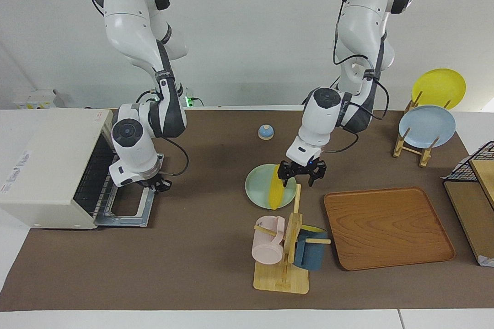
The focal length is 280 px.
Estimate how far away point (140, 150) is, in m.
0.67
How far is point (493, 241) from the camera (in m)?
0.90
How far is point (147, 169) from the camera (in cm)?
74.1
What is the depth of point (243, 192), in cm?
100.2
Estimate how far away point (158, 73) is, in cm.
74.3
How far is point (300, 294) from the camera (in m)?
0.81
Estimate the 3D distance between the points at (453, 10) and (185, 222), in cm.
177.6
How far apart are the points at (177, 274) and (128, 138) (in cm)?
43.7
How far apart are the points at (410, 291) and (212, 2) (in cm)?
152.7
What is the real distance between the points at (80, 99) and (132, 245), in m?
1.50
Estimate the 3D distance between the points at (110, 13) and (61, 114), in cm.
42.1
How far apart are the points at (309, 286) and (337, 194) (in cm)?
33.0
